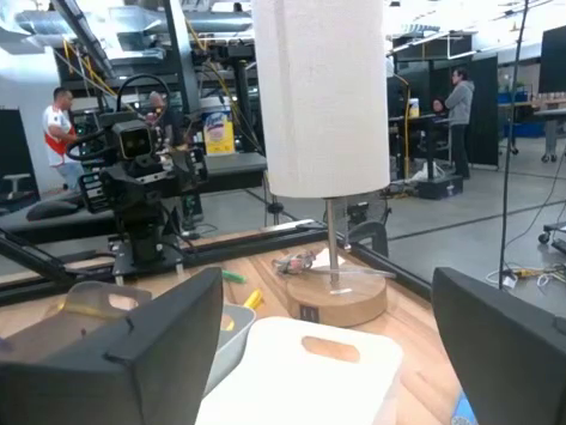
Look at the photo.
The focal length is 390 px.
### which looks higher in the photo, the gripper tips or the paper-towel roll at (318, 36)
the paper-towel roll at (318, 36)

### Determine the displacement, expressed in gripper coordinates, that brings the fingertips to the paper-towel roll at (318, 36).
right: 1.5 cm / up: 9.1 cm / forward: 33.0 cm

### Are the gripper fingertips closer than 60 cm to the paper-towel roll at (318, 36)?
yes

